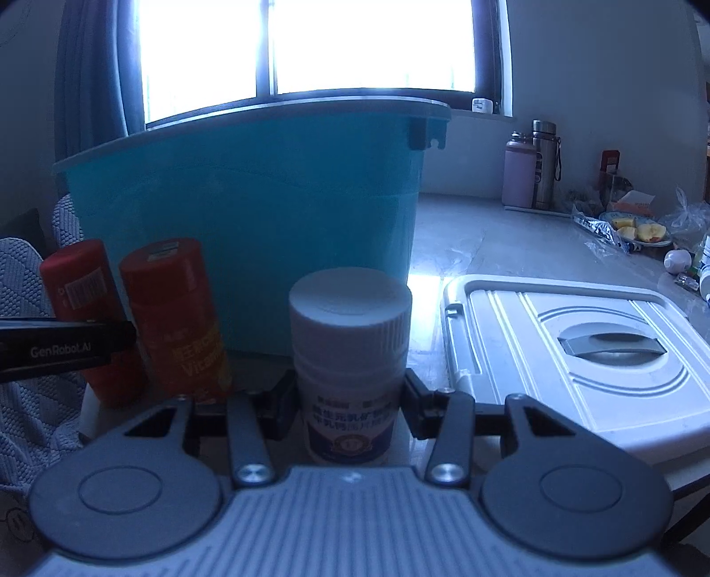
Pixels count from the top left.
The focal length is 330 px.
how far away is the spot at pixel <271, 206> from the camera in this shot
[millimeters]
Approx. 191 millimeters.
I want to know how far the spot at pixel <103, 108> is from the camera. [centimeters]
Approx. 72.7 centimeters.
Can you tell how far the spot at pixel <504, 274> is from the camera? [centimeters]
Approx. 41.0 centimeters.
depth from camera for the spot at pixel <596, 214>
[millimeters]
Approx. 704 millimeters.
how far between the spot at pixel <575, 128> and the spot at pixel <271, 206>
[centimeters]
Approx. 97.4 centimeters.
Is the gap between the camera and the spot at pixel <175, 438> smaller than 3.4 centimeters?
Nope.
